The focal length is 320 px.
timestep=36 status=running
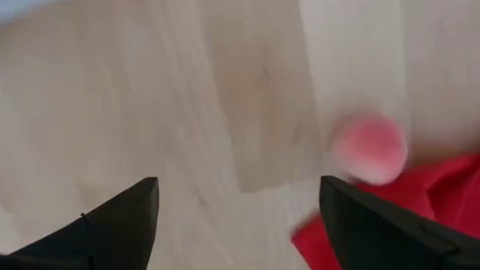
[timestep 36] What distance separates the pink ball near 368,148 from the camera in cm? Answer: 14.9 centimeters
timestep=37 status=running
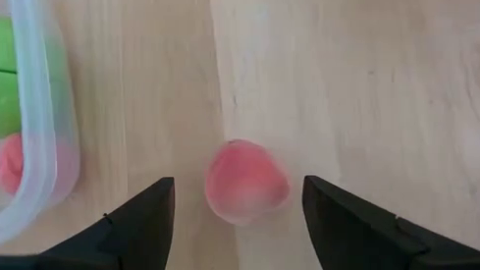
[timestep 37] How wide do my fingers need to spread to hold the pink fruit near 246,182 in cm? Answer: 3.3 centimeters
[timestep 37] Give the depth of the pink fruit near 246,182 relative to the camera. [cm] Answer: 12.2 centimeters
